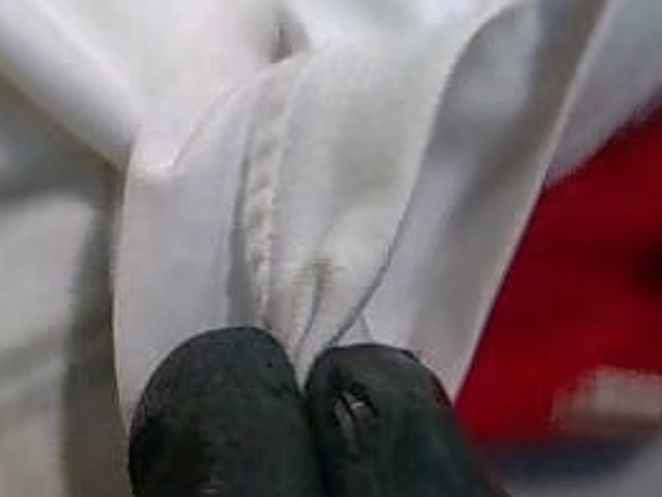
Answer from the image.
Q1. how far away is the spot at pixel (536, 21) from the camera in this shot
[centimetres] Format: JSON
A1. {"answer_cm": 14.1}

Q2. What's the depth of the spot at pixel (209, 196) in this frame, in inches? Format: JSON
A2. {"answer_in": 4.3}

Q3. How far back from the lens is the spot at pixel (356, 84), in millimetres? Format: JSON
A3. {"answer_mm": 117}

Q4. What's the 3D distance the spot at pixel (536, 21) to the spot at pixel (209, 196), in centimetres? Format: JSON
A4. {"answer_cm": 5.6}

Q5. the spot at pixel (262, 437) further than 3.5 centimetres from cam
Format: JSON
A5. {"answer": true}

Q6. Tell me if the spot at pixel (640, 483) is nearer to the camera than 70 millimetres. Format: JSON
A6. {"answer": false}

